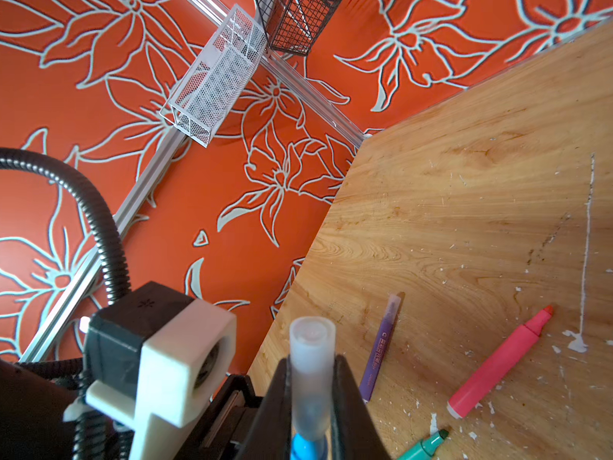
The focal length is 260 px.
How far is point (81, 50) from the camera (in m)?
0.560
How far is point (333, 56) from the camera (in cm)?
61.2
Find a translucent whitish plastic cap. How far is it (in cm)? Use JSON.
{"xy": [312, 329], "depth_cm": 8.4}
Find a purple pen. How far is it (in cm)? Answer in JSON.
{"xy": [394, 302], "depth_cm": 35.7}
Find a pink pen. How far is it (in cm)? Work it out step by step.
Position in the image: (516, 345)
Edges: (451, 414), (552, 307)
Apparent size = √((552 − 451)² + (414 − 307)²) = 147 px
Real size ≈ 12.3 cm
Depth = focal length × real size ÷ apparent size = 260 × 12.3 ÷ 147 = 21.8 cm
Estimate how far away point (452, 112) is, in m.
0.480
